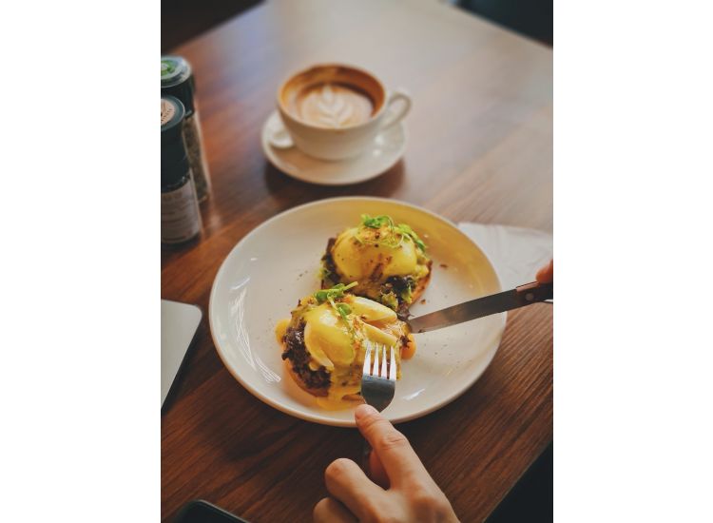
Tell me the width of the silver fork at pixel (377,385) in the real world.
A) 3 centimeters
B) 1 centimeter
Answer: A
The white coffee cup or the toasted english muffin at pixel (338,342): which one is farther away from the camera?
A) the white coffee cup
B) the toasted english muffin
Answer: A
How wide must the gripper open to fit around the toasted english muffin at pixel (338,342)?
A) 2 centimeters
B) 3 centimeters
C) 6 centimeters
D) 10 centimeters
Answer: D
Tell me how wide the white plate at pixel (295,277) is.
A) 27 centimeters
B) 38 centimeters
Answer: A
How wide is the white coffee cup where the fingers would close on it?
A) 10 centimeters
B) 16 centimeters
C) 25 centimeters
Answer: A
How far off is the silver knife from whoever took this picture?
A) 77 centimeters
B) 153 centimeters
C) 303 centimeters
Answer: A
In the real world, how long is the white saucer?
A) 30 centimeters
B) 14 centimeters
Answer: B
